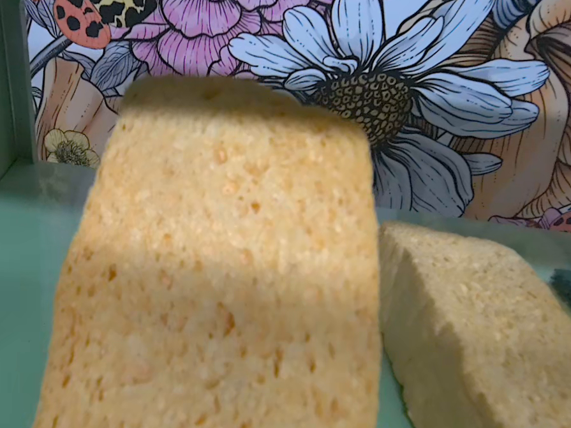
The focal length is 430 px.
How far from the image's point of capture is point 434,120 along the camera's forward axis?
47.0cm

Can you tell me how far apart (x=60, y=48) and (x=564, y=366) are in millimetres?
418

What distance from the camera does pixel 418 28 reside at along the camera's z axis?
428 millimetres

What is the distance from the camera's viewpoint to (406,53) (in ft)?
1.430

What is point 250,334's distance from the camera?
8.2 cm

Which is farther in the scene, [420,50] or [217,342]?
[420,50]

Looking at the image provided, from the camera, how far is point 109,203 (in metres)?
0.088

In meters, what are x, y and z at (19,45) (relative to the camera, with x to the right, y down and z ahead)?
(-0.137, -0.082, 0.204)

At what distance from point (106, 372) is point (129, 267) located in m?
0.020

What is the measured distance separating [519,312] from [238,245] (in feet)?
0.382

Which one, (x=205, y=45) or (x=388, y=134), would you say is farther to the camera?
(x=388, y=134)

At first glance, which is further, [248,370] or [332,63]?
[332,63]

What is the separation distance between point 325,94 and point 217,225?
36.9 centimetres

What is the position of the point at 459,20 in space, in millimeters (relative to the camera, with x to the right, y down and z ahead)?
(142, -154, 431)

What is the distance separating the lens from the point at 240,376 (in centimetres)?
7.7

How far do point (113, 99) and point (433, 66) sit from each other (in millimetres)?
301

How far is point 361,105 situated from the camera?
0.451m

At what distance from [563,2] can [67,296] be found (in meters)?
0.484

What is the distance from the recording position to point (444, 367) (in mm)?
140

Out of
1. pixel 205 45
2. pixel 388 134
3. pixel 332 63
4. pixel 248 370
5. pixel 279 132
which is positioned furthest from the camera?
pixel 388 134

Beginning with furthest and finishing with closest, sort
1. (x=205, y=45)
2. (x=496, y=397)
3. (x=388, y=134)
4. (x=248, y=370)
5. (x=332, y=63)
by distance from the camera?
(x=388, y=134)
(x=332, y=63)
(x=205, y=45)
(x=496, y=397)
(x=248, y=370)

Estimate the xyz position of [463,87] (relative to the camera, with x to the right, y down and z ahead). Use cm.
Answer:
(15.7, -10.7, 46.1)

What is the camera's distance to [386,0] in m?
0.413
